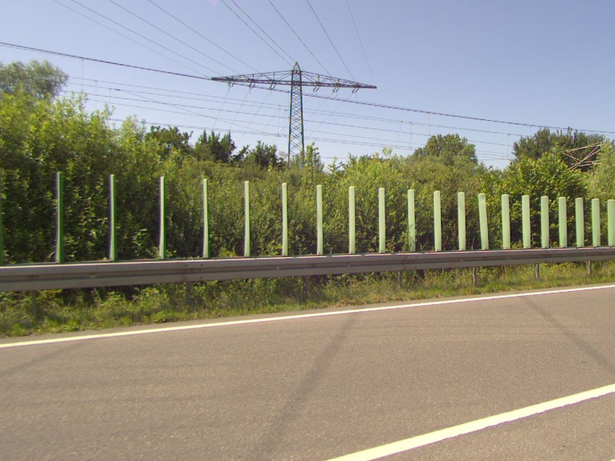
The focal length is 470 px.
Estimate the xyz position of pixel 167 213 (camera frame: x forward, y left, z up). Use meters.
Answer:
(9.49, 2.69, 0.32)

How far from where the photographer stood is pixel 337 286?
8819 mm

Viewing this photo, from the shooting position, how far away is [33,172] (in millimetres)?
8652

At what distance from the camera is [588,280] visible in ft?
33.6

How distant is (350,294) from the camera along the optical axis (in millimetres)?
8157

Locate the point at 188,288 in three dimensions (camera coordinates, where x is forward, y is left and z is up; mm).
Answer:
(7713, 1850, -872)

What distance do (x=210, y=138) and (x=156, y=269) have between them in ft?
120

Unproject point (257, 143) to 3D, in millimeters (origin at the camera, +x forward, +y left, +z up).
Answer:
(42142, 4318, 7431)

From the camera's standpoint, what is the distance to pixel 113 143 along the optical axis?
32.1ft

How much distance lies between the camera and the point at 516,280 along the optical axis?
32.5 ft

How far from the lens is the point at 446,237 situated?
12560 millimetres

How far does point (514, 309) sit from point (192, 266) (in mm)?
4964

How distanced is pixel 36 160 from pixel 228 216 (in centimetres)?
353

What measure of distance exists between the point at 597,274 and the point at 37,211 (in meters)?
12.0

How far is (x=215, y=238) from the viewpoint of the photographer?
9.67 meters

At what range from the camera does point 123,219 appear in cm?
932

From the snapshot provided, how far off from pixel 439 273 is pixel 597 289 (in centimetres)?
313

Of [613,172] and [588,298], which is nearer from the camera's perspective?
[588,298]

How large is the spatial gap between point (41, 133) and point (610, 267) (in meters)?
13.6

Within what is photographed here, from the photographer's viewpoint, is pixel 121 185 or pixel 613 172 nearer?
pixel 121 185

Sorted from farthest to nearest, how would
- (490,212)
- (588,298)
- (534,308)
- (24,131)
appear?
(490,212) > (24,131) > (588,298) > (534,308)

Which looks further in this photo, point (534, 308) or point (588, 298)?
point (588, 298)

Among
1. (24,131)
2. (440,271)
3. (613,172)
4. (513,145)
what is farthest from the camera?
(513,145)
